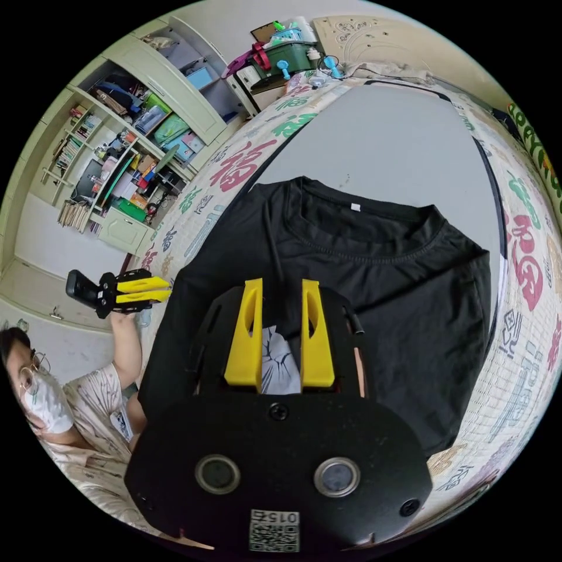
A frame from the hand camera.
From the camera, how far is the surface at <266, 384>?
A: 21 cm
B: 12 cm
A
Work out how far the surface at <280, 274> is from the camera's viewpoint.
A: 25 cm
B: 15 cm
A
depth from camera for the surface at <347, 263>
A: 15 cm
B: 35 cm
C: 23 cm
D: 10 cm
C
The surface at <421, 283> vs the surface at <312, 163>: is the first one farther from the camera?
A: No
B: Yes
A
